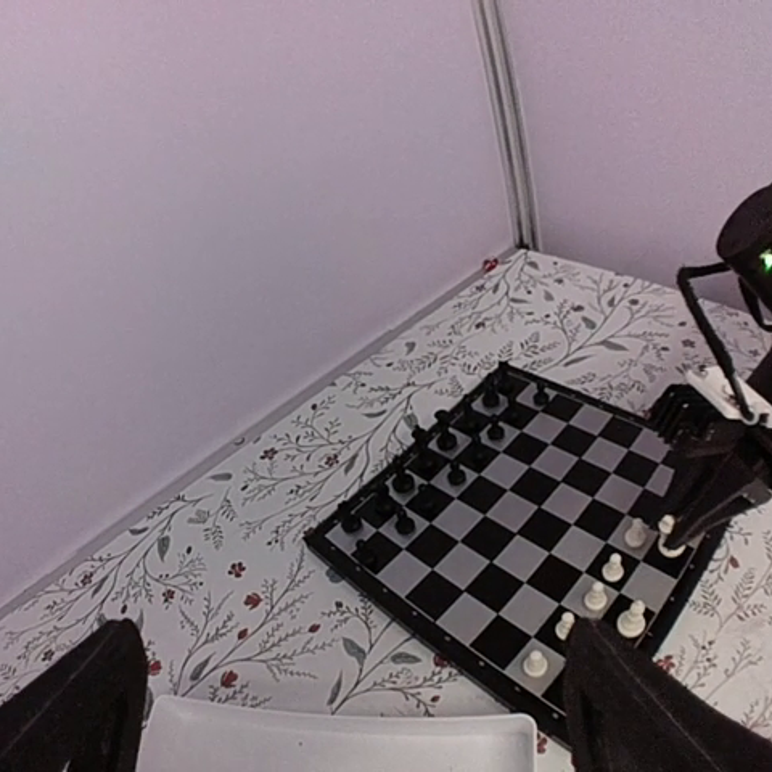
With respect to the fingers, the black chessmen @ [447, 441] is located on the right.
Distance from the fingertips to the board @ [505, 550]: 0.331 metres.
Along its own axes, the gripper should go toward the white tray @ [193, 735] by 0.120 metres left and 0.301 metres down.
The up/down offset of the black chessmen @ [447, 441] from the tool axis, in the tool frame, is 0.176 metres down.
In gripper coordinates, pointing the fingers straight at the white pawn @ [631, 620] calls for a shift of 0.183 metres right and 0.189 metres down.
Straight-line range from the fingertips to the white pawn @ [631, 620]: 0.302 metres.
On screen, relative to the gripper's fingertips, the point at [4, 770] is lower.
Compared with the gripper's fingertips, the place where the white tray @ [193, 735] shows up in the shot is lower.
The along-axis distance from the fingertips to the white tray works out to 0.130 metres.
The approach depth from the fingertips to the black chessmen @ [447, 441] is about 0.357 metres.
